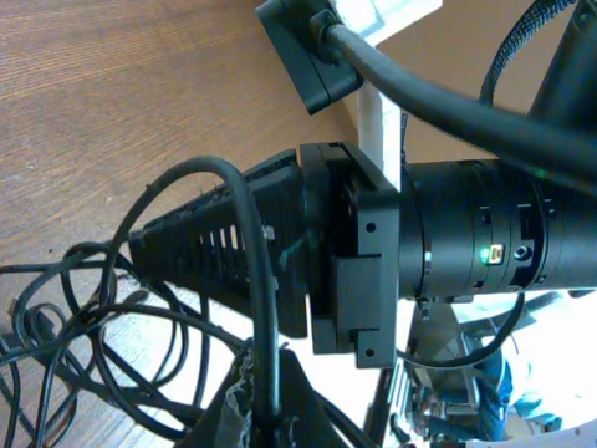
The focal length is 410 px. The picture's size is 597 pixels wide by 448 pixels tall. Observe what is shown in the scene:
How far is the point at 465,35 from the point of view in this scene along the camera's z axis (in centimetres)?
78.6

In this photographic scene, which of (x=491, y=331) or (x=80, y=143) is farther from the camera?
(x=491, y=331)

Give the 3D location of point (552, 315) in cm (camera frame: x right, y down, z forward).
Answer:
(146.0, 52.6, 238.9)

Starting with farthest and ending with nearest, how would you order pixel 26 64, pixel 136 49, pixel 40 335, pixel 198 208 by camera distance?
pixel 136 49 → pixel 26 64 → pixel 40 335 → pixel 198 208

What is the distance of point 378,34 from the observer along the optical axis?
0.481 ft

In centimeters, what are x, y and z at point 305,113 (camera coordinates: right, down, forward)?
(1.1, -19.6, 72.1)

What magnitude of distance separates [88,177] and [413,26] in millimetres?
715

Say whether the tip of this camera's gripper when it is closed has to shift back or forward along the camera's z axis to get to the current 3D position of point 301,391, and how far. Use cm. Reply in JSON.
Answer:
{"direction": "back", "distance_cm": 2.5}

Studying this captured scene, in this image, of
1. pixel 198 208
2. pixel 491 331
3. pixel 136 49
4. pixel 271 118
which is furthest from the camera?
pixel 491 331

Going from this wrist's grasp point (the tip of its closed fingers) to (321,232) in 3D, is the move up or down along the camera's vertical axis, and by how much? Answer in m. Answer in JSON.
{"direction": "up", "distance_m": 0.031}

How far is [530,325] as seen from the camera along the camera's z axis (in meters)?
2.46

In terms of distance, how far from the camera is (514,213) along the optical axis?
151mm

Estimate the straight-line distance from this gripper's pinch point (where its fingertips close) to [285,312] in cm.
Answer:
5.9

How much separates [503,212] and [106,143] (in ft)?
1.09

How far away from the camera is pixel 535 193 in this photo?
0.15m

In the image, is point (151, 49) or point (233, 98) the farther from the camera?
point (233, 98)

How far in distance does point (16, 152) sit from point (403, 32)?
75.2cm

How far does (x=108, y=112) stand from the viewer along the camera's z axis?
370 millimetres

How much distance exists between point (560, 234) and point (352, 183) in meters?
0.08

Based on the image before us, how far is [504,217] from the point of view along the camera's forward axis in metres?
0.15

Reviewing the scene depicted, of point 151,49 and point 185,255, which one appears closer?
point 185,255

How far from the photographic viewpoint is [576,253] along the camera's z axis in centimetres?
15.3

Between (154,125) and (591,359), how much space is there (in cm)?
282.5

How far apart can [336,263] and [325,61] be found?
6.6cm

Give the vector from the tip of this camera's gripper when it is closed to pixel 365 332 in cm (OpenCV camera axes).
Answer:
(2.8, 0.3, 4.2)

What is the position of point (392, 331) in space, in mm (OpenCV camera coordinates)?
(31, 36, 138)

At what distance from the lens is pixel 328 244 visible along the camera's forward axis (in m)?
0.14
